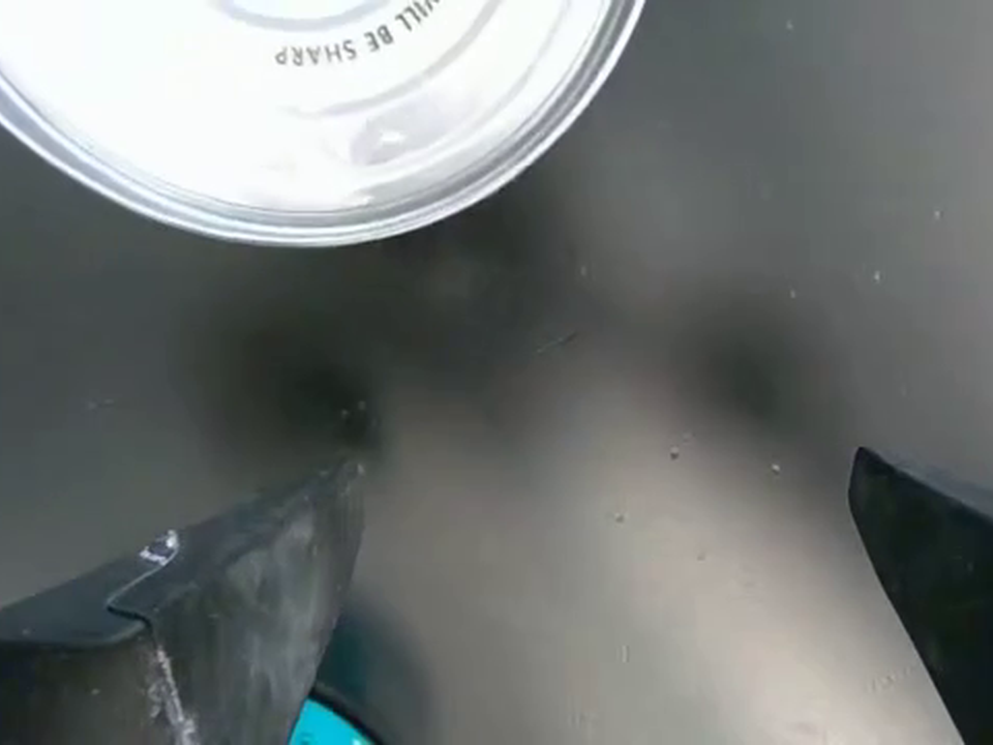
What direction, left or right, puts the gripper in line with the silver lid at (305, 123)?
Left

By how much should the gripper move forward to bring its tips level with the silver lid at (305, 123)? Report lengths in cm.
1.9 cm

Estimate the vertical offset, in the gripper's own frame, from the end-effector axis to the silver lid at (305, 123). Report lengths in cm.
5.5 cm up

